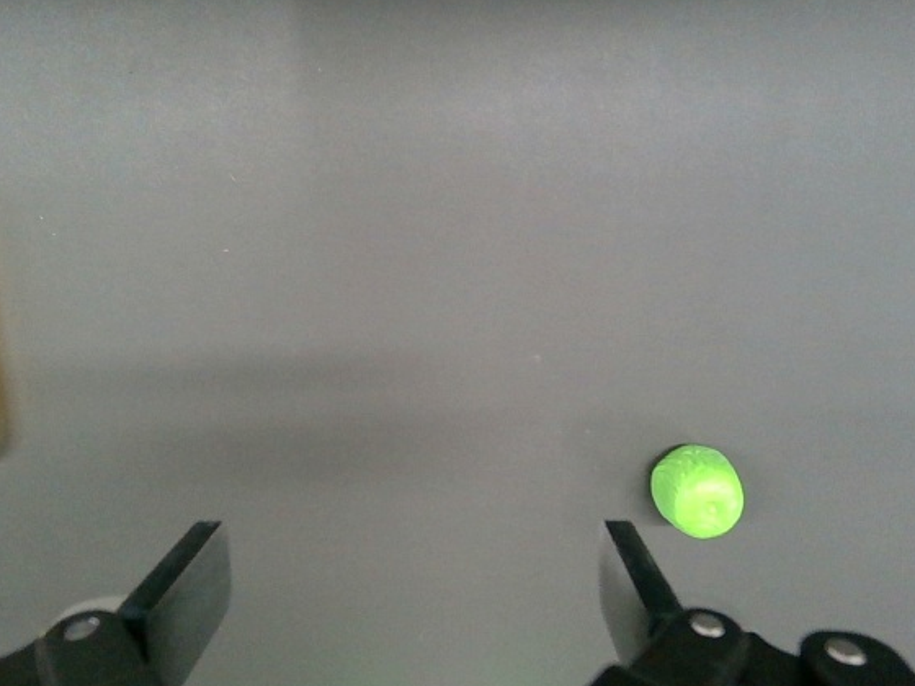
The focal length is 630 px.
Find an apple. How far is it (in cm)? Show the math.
Position in the image: (698, 492)
Edge pixels: (667, 521), (727, 461)
Size in pixels = √((727 − 667)² + (521 − 461)²) = 85 px
True size ≈ 7.4 cm
Depth = focal length × true size / size in pixels = 630 × 7.4 / 85 = 54.8 cm
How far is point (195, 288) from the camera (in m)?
0.564
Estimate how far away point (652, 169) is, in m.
0.540
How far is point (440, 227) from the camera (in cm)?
55.1
